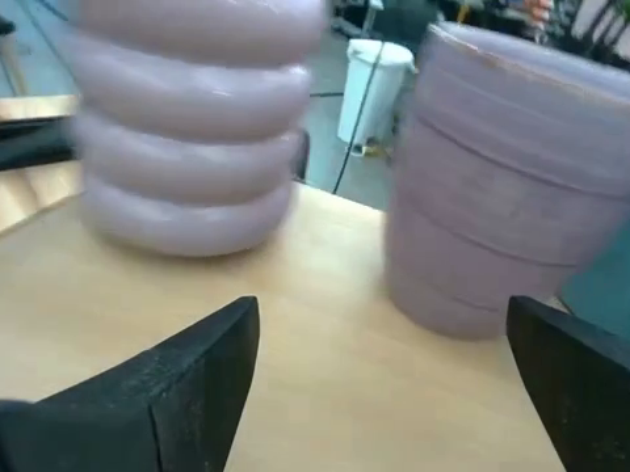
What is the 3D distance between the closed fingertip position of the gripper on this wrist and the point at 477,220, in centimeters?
4.8

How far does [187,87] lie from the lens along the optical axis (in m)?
0.136

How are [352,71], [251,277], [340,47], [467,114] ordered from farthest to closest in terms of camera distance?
[340,47] > [352,71] > [251,277] > [467,114]

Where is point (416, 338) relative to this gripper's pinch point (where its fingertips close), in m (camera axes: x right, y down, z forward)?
(0.022, 0.022, 0.061)

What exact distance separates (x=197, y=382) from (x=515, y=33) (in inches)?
117.85

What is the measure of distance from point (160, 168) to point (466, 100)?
0.103m

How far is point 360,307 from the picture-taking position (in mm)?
176

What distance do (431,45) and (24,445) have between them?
0.461 ft

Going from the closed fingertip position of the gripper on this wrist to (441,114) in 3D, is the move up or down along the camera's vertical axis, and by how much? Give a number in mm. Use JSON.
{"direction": "up", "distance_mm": 56}

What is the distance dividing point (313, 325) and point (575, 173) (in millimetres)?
104

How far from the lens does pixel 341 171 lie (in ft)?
8.439

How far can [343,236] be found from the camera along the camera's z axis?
214 mm

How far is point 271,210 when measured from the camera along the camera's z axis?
0.587 ft

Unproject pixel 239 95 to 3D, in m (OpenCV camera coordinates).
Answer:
(-0.024, -0.046, 0.142)

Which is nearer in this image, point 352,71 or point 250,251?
point 250,251

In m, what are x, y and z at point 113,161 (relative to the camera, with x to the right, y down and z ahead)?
(-0.070, -0.026, 0.153)

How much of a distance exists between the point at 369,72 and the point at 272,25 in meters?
2.652

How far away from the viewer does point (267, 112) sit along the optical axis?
0.149 m

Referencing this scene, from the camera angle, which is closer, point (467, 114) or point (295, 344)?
point (467, 114)

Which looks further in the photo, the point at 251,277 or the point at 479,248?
the point at 251,277

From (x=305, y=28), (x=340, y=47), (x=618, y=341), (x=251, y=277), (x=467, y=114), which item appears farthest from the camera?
(x=340, y=47)

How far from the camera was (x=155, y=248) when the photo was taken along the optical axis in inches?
6.61

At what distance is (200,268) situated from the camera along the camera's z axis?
0.177 meters

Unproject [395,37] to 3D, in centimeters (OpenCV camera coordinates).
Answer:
(61.6, -150.9, 318.0)

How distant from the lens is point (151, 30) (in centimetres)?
12.7

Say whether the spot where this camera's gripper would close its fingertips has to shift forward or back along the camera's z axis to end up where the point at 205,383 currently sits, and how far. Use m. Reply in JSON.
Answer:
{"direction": "back", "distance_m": 0.032}

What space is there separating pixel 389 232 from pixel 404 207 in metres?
0.021
